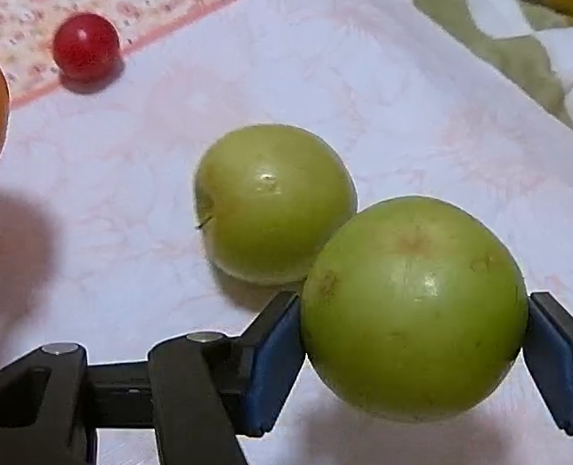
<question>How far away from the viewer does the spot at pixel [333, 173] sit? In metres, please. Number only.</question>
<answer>0.216</answer>
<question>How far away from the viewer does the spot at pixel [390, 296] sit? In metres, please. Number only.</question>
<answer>0.121</answer>
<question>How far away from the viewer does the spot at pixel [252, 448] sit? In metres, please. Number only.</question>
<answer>0.209</answer>
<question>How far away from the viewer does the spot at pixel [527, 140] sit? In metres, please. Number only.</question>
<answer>0.287</answer>
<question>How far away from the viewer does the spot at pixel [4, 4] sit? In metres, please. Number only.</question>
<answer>0.325</answer>
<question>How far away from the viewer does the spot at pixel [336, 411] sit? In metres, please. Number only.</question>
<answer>0.216</answer>
